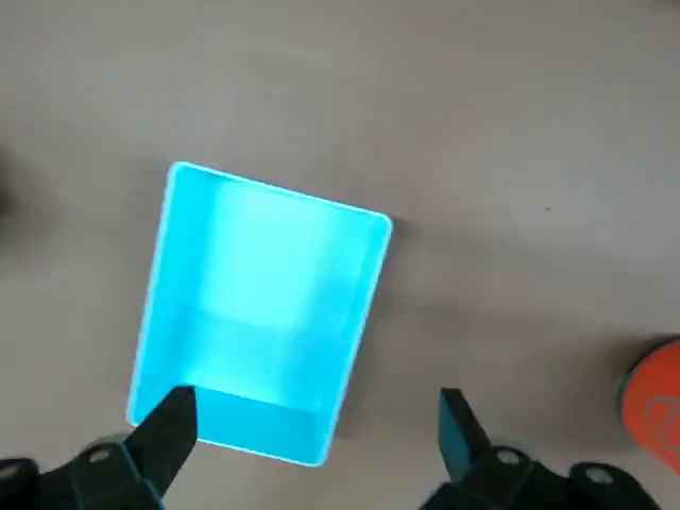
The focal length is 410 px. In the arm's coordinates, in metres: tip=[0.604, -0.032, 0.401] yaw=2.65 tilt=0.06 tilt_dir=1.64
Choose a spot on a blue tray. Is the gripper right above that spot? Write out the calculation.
Blue tray: pixel (266, 271)
Going straight down, the gripper lands at: (331, 246)
Error right in the picture ~ -0.089 m
Error up in the picture ~ -0.034 m
Picture right, in the arm's axes = (cos(yaw), sin(yaw)) = (cos(2.65), sin(2.65)) = (-0.882, 0.472)
Picture up, in the arm's axes = (-sin(yaw), cos(yaw)) = (-0.472, -0.882)
Move = error right * picture right + error up * picture up = -0.089 * (-0.882, 0.472) + (-0.034) * (-0.472, -0.882) = (0.095, -0.012) m
Target = tip + move = (0.604, -0.032) + (0.095, -0.012) = (0.699, -0.044) m
Length of the move = sqrt(0.095**2 + (-0.012)**2) = 0.096 m
Lined up (within 0.02 m)? 0.096 >= 0.02, so no
